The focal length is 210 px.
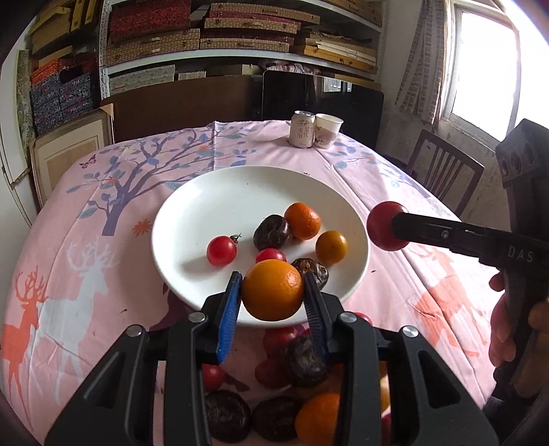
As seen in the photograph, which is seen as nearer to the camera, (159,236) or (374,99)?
(159,236)

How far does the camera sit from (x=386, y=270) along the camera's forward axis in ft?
0.794

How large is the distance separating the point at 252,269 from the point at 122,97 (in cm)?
127.1

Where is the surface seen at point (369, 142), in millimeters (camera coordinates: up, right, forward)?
(648, 757, 1431)

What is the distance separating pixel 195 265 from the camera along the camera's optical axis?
217mm

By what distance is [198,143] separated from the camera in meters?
0.486

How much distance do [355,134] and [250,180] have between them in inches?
53.32

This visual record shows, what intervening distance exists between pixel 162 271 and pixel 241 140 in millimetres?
432

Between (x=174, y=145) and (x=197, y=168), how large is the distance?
0.158 meters

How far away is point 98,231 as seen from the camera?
0.240 meters

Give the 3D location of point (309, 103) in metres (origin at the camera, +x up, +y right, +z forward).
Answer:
(0.752, 0.231, 1.126)

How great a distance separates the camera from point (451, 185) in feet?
2.223

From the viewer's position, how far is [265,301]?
102 millimetres

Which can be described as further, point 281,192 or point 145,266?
point 281,192

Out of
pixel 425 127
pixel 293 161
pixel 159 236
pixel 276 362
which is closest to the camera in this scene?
pixel 276 362

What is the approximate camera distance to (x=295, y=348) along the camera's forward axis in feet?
0.425

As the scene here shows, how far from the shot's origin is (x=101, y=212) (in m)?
0.270
